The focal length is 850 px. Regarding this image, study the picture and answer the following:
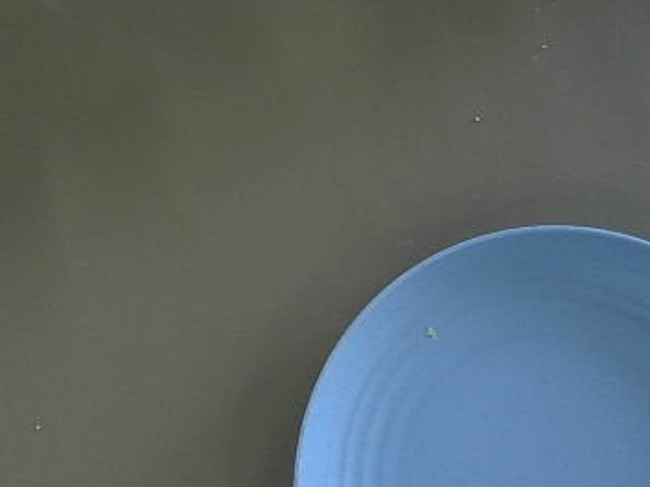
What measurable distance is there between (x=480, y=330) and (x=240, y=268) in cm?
11.3

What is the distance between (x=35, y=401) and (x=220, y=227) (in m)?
0.116

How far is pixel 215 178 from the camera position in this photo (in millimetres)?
401

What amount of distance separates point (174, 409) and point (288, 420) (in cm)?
5.2

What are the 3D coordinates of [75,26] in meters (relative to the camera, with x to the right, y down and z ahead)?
(-0.122, -0.107, 0.412)

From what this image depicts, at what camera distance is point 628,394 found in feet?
1.271

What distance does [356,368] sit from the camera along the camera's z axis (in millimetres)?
375

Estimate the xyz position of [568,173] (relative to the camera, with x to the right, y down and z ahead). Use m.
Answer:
(0.114, -0.033, 0.405)

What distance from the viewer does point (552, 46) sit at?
414mm

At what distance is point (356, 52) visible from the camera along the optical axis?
0.412 meters

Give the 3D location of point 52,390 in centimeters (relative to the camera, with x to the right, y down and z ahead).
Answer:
(-12.5, 6.7, 38.5)

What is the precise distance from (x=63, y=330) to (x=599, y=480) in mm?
250

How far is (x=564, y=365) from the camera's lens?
38.9 cm

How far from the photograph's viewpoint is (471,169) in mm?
405

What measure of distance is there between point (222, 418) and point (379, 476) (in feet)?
0.245

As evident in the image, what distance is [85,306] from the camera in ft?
1.282

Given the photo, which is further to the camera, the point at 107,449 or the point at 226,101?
the point at 226,101

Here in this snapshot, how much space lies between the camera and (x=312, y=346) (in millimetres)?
391

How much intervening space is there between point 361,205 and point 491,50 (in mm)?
99

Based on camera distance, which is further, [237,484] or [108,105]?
[108,105]

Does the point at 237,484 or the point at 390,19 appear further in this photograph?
the point at 390,19
